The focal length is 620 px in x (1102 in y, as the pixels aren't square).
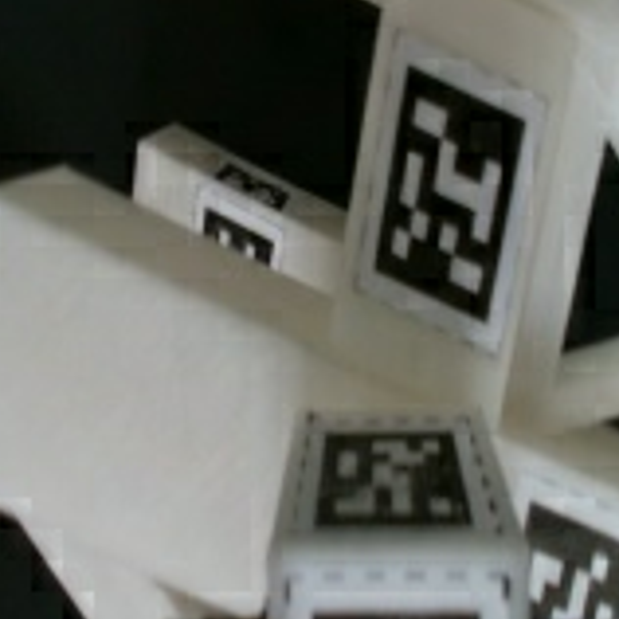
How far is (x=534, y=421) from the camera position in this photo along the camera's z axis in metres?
0.112

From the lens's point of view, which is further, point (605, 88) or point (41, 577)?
point (41, 577)

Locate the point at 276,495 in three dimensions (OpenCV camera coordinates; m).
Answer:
(-0.006, 0.018, 0.108)

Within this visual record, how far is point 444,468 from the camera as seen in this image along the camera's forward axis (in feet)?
0.252

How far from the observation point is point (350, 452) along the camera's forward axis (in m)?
0.080

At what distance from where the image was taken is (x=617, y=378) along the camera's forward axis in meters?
0.111

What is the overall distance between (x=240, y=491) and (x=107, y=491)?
24 mm

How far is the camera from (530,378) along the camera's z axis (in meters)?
0.111

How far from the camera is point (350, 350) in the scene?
4.18 inches

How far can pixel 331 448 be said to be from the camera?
0.265 feet

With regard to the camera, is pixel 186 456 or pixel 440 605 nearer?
pixel 440 605

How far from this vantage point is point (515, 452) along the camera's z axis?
0.105 meters

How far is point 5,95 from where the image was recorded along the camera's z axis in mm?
215

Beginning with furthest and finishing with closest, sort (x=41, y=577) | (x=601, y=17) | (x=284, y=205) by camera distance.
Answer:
(x=41, y=577) → (x=284, y=205) → (x=601, y=17)

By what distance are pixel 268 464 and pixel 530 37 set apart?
0.193 feet

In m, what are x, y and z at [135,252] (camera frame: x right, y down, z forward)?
(-0.030, -0.005, 0.109)

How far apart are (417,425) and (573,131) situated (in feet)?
0.150

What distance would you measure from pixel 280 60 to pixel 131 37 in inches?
1.92

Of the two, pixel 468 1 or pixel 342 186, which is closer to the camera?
pixel 468 1

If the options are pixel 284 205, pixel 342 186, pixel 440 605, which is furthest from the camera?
pixel 342 186

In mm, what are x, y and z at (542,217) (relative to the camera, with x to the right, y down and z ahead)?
(41, -9, 107)

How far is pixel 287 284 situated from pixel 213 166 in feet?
0.262
